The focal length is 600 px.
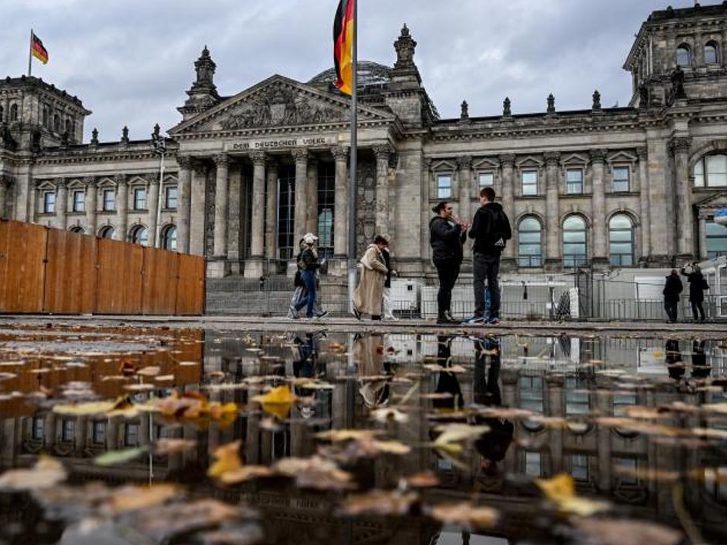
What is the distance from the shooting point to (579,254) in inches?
1560

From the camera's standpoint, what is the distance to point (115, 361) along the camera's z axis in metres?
4.01

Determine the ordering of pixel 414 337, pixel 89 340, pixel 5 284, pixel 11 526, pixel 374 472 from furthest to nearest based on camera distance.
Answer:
pixel 5 284 → pixel 414 337 → pixel 89 340 → pixel 374 472 → pixel 11 526

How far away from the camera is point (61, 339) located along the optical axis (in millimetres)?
5955

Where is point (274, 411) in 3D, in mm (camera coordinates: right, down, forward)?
(-333, 520, 2247)

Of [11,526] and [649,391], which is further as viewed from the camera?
[649,391]

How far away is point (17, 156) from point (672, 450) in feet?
188

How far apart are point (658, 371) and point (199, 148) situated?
132 ft

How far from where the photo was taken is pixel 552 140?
39.9 metres

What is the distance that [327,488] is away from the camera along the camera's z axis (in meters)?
1.32

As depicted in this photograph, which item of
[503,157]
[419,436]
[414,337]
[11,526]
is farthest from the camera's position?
[503,157]

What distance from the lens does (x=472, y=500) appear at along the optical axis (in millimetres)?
1271

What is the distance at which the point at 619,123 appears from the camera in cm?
3863

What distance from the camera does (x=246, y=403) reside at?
2446 mm

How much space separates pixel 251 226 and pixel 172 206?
952 cm

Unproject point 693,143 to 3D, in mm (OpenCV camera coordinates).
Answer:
(20455, -7984, 37487)

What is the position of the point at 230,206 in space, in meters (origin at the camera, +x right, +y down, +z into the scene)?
(-9.23, -4.56, 41.44)

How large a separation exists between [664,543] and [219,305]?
33.9 metres

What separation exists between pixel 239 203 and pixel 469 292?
18.9 metres

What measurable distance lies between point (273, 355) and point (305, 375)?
4.55 ft

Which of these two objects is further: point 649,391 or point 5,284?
point 5,284

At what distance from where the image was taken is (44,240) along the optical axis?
15967mm

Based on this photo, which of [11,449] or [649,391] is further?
[649,391]
